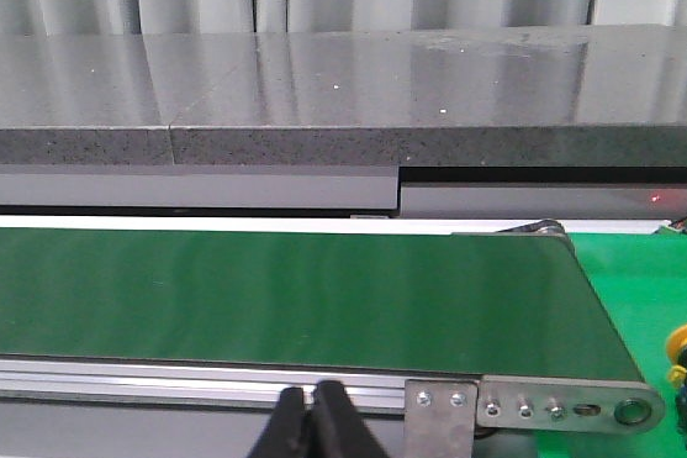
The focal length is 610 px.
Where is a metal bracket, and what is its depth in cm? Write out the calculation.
Location: (438, 408)
Opposite edges: (405, 434), (473, 434)
Apparent span = 473 − 405 = 68 px
Actual span ≈ 3.3 cm
Distance = focal length × actual span / apparent span = 610 × 3.3 / 68 = 29.6 cm
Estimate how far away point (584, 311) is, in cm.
33.1
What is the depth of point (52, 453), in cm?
35.1
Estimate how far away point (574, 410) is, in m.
0.285
